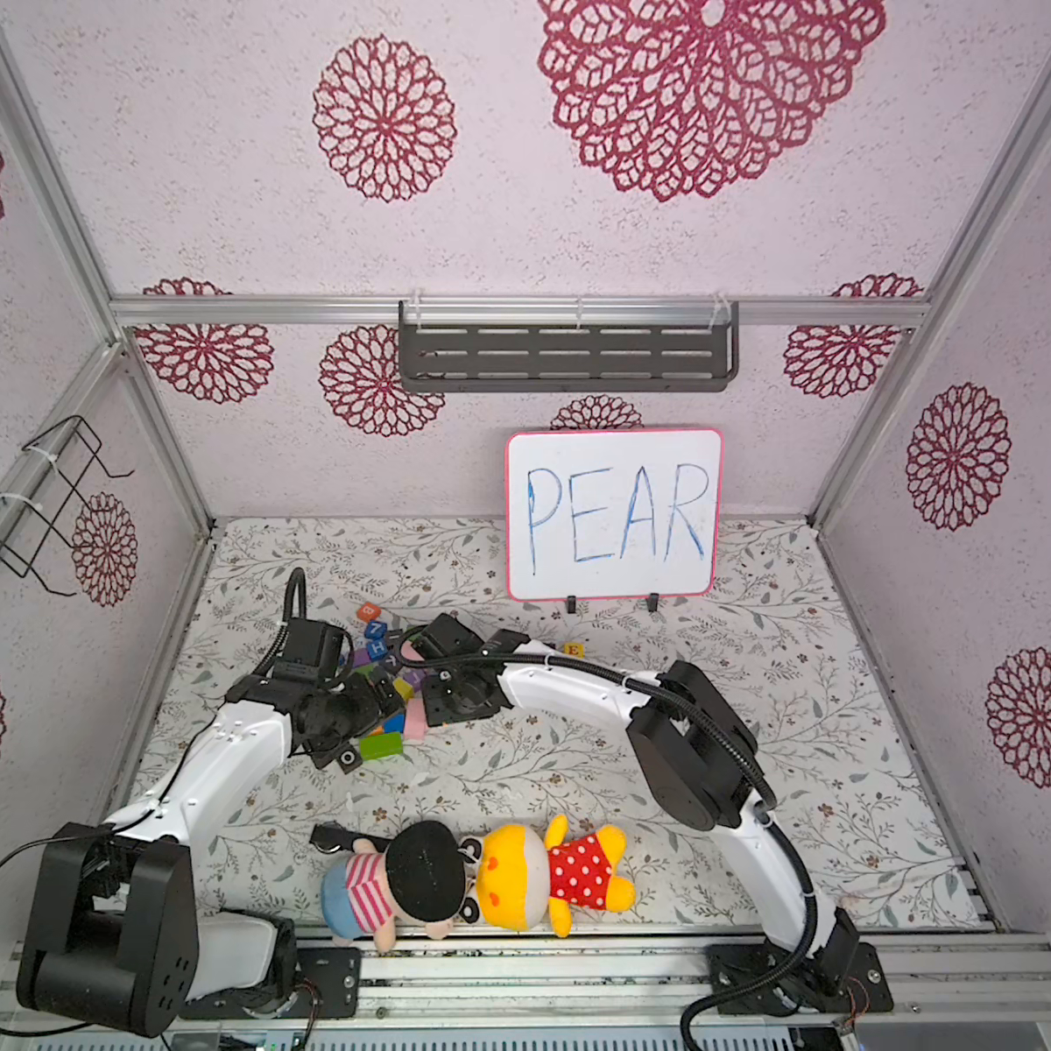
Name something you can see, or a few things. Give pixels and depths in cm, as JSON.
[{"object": "yellow plush doll", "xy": [523, 878], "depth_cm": 76.2}, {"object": "striped plush doll", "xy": [418, 879], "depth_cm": 74.3}]
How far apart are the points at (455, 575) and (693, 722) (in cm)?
60.3
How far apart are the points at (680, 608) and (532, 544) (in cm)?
28.5
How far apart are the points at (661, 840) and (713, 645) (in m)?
0.339
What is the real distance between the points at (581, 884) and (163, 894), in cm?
50.2
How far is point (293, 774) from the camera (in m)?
0.923
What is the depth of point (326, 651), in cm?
71.4
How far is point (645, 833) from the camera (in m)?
0.870
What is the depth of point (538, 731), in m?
0.964
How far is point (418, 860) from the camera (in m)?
0.755
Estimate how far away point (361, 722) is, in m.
0.787
